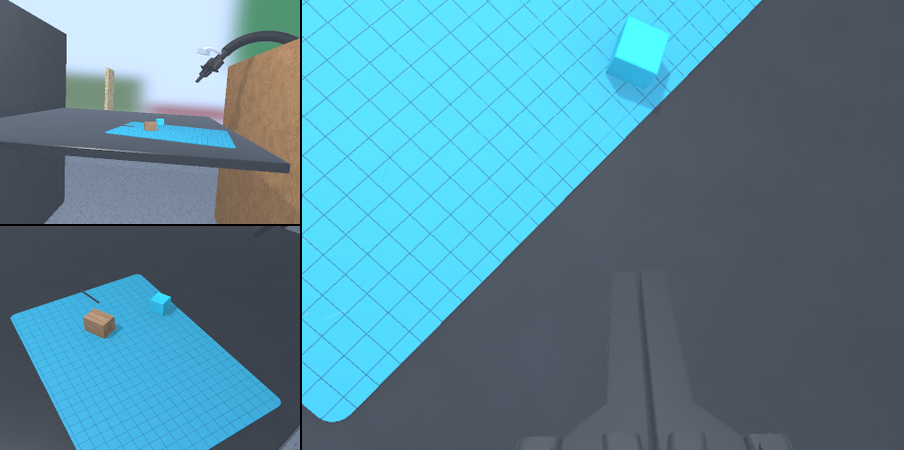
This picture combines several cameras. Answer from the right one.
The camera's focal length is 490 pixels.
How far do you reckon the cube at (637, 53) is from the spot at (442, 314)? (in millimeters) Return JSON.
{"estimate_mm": 221}
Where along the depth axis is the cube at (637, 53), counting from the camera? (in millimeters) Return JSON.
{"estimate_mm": 341}
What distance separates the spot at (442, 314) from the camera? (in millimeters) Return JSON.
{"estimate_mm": 330}
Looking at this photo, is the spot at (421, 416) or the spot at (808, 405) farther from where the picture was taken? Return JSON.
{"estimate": "spot at (808, 405)"}
